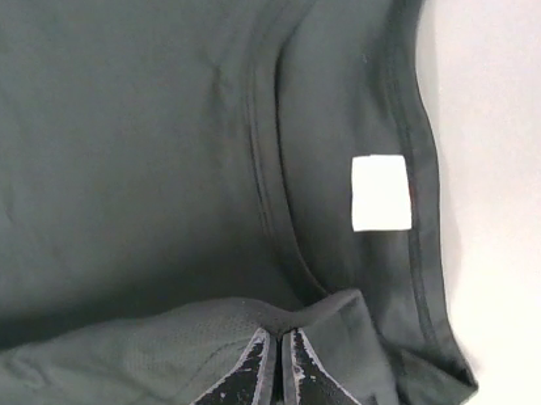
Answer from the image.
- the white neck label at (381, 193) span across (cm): 2.5
